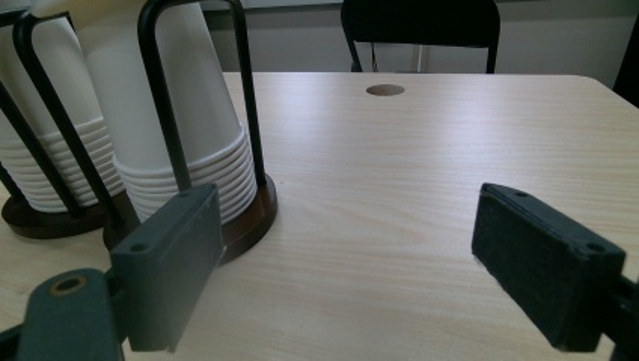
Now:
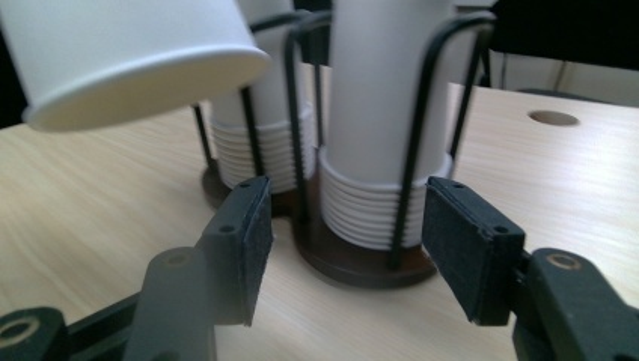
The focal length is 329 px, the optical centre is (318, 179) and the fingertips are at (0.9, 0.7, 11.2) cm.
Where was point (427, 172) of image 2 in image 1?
[211, 147]
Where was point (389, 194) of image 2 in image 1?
[174, 177]
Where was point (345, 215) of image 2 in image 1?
[146, 208]
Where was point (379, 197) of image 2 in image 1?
[165, 182]
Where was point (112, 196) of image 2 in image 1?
out of view
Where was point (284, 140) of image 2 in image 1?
[67, 149]
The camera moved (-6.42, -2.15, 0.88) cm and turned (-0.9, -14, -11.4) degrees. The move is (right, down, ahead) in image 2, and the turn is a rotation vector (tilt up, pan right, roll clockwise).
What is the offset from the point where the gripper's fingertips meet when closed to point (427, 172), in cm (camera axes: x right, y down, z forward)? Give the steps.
In image 1: (211, 147)
Lens distortion: small
Corrected for the turn = (211, 147) rotated by (0.9, 14, 11.4) degrees = (303, 131)
Shift in x = 303 - 427 = -124 px
Pixels from centre = 303 - 318 = -15 px
Depth = (focal length × move right - pixels from centre × move ahead) / shift = (329 × (-6.42) - (-15) × 0.88) / (-124) = (-2112.18 - (-13.2)) / (-124) = -2098.98 / (-124) = 16.9 cm
Right of the camera = (x - centre x) × depth / focal length = (427 - 318) × 16.9 / 329 = 5.6 cm
Down from the camera = (y - centre y) × depth / focal length = (172 - 179) × 16.9 / 329 = -0.4 cm
From the fingertips = (right, down, depth) - fingertips = (5.6, -0.4, 16.9) - (0.9, 0.7, 11.2) = (4.7, -1.1, 5.7) cm
If I closed now, would that point be between the fingertips? no
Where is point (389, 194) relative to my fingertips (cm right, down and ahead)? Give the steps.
In image 1: (174, 177)
Lens distortion: small
Corrected for the turn = (174, 177) rotated by (0.9, 14, 11.4) degrees = (265, 153)
Shift in x = 265 - 389 = -124 px
Pixels from centre = 265 - 318 = -53 px
Depth = (focal length × move right - pixels from centre × move ahead) / shift = (329 × (-6.42) - (-53) × 0.88) / (-124) = (-2112.18 - (-46.64)) / (-124) = -2065.54 / (-124) = 16.7 cm
Right of the camera = (x - centre x) × depth / focal length = (389 - 318) × 16.7 / 329 = 3.6 cm
Down from the camera = (y - centre y) × depth / focal length = (194 - 179) × 16.7 / 329 = 0.8 cm
From the fingertips = (right, down, depth) - fingertips = (3.6, 0.8, 16.7) - (0.9, 0.7, 11.2) = (2.7, 0.1, 5.5) cm
If I closed now, would that point be between the fingertips? no
